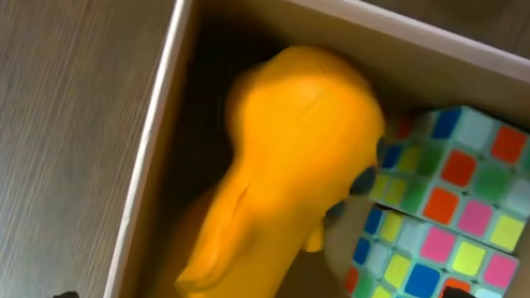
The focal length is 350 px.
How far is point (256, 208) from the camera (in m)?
0.14
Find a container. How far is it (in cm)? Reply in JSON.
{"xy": [430, 69], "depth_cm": 13.4}
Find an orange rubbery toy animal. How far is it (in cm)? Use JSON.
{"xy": [304, 114], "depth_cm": 13.1}
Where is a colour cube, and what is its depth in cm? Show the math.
Pixel: (466, 167)
Endpoints: (443, 226), (485, 116)
Apparent size = √((485 - 443)² + (226 - 116)²) = 118 px
Physical size ≈ 5.6 cm
Distance = focal length × physical size / apparent size = 350 × 5.6 / 118 = 16.6 cm
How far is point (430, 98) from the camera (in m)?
0.17
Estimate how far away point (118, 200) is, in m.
0.20
